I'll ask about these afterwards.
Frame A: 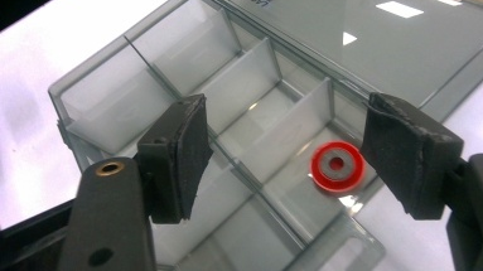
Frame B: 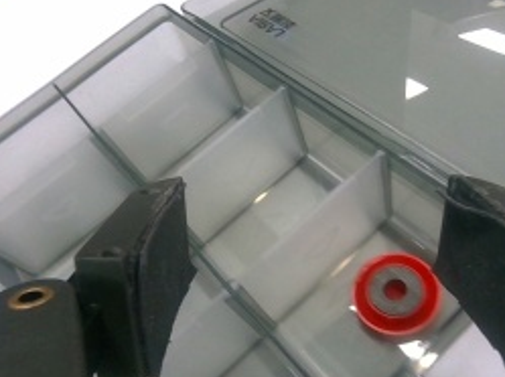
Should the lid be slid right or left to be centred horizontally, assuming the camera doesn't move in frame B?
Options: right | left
left
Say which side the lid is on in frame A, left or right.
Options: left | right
right
